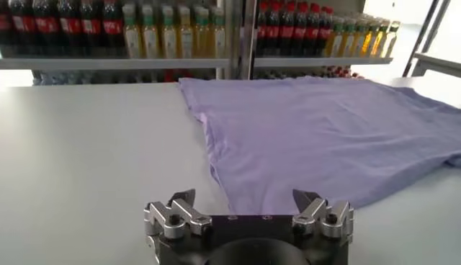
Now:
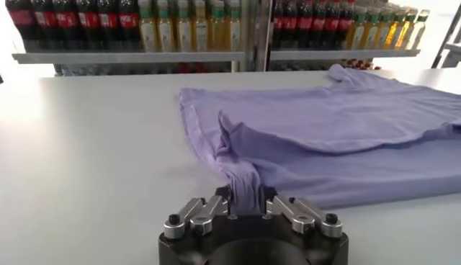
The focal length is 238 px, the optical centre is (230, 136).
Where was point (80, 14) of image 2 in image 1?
[61, 19]
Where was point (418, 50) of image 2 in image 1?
[391, 58]
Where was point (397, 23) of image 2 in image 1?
[371, 33]
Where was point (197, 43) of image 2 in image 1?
[182, 50]
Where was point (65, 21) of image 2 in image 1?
[46, 26]
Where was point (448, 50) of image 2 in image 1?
[417, 59]
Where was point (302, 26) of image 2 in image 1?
[284, 34]
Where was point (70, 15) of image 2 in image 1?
[51, 20]
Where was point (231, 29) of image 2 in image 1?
[216, 37]
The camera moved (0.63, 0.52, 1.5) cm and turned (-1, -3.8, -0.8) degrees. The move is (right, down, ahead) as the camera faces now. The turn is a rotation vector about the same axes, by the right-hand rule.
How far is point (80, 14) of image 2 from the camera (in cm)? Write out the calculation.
Same point in image 1: (61, 19)
Lens distortion: small
With the camera's turn undone = (61, 19) rotated by (1, 3.8, 0.8) degrees = (84, 17)
Disparity in x = 84 - 80 = 4 px, too small to triangulate
Estimated depth ≈ 86.3 cm
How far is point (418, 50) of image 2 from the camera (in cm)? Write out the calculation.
Same point in image 1: (391, 58)
Lens distortion: small
With the camera's turn undone = (391, 58) rotated by (1, 3.8, 0.8) degrees = (417, 52)
Disparity in y = 52 - 50 = 2 px, too small to triangulate
Estimated depth ≈ 125.8 cm
